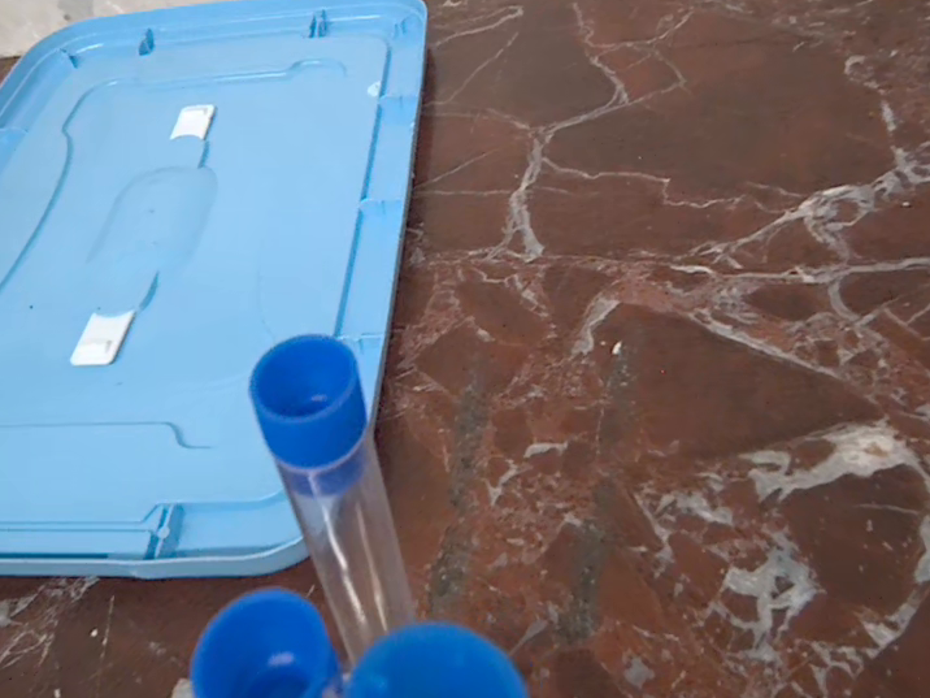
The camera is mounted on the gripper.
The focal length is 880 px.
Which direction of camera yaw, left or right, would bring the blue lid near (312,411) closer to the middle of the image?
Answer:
Left
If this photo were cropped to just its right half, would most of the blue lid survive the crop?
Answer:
No
